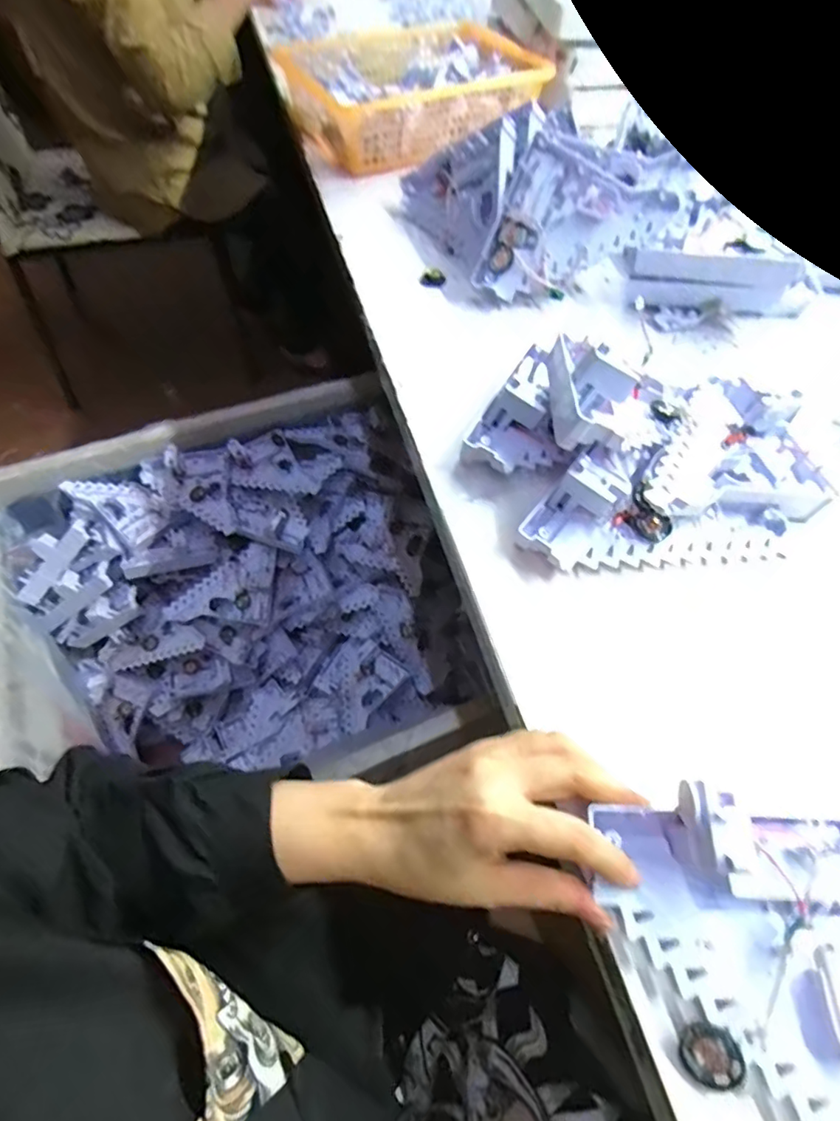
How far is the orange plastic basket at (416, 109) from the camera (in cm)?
75.6
